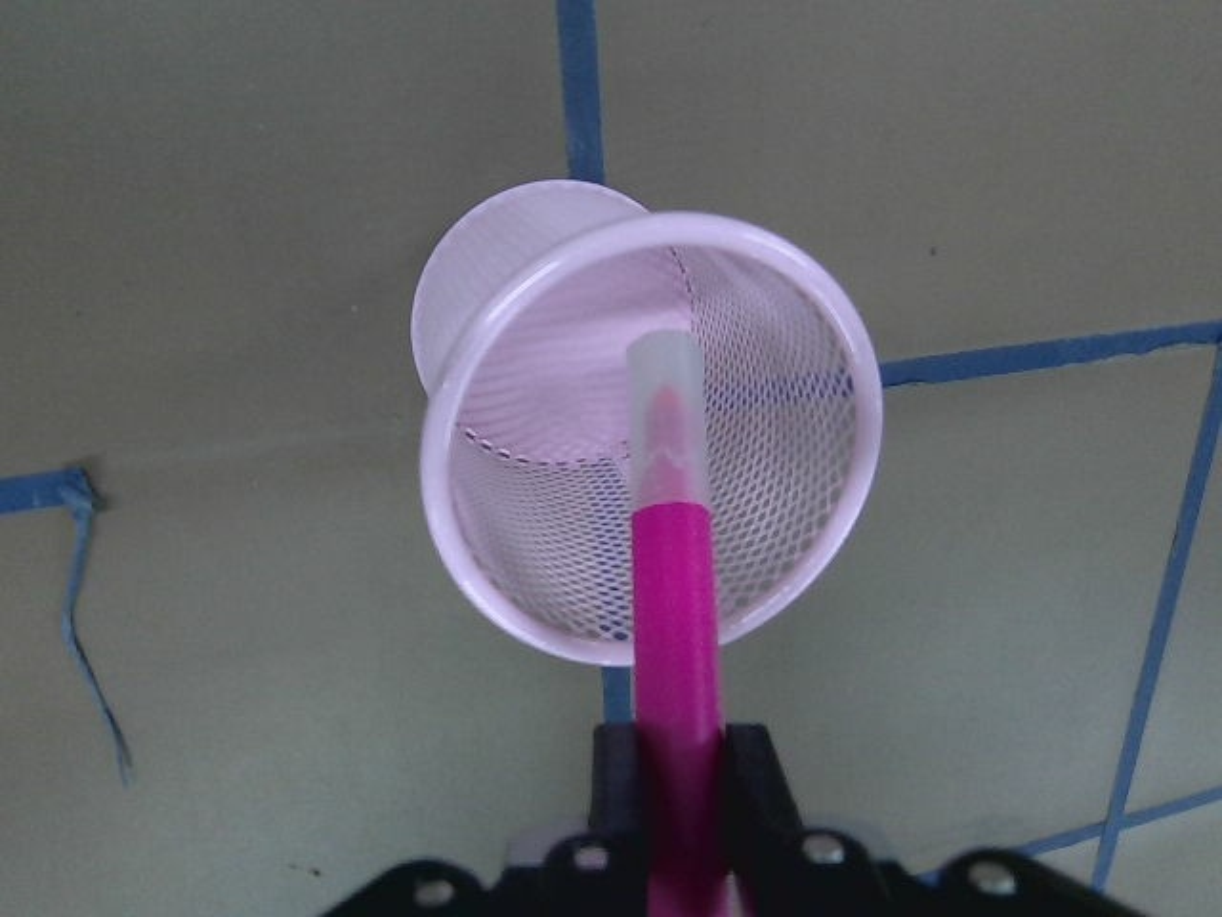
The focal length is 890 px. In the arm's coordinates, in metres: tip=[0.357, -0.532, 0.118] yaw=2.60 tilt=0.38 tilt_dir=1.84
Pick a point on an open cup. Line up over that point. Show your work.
Open cup: pixel (535, 478)
Going straight down, the gripper lands at: (680, 778)
Error right in the picture ≈ -0.004 m
Error up in the picture ≈ 0.018 m
Picture right, in the arm's axes = (cos(yaw), sin(yaw)) = (cos(2.60), sin(2.60)) = (-0.857, 0.516)
Picture up, in the arm's axes = (-sin(yaw), cos(yaw)) = (-0.516, -0.857)
Move = error right * picture right + error up * picture up = -0.004 * (-0.857, 0.516) + 0.018 * (-0.516, -0.857) = (-0.006, -0.017) m
Goal = tip + move = (0.357, -0.532) + (-0.006, -0.017) = (0.351, -0.549) m
Length of the move = sqrt((-0.006)^2 + (-0.017)^2) = 0.018 m
Lined up before moving (within 0.02 m)? 0.018 < 0.02, so yes
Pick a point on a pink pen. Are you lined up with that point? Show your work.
Pink pen: pixel (674, 572)
Going straight down, the gripper lands at: (680, 778)
Error right in the picture ≈ 0.003 m
Error up in the picture ≈ 0.036 m
Picture right, in the arm's axes = (cos(yaw), sin(yaw)) = (cos(2.60), sin(2.60)) = (-0.857, 0.516)
Picture up, in the arm's axes = (-sin(yaw), cos(yaw)) = (-0.516, -0.857)
Move = error right * picture right + error up * picture up = 0.003 * (-0.857, 0.516) + 0.036 * (-0.516, -0.857) = (-0.021, -0.029) m
Goal = tip + move = (0.357, -0.532) + (-0.021, -0.029) = (0.336, -0.561) m
Length of the move = sqrt((-0.021)^2 + (-0.029)^2) = 0.036 m
Lined up (within 0.02 m)? 0.036 >= 0.02, so no
